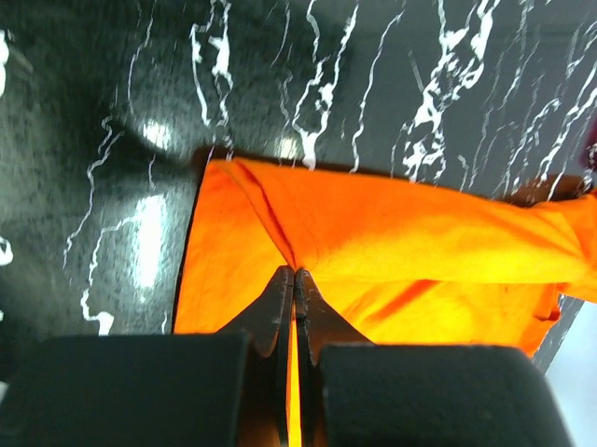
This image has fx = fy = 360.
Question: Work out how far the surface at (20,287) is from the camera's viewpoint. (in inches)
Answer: 6.4 in

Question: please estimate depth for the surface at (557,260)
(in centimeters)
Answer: 37.0 cm

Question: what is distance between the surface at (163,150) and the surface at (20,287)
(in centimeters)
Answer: 9.0 cm

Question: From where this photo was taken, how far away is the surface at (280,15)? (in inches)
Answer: 7.0 in

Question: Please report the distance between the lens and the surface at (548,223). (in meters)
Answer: 0.380 m

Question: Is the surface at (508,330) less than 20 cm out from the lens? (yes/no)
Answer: no

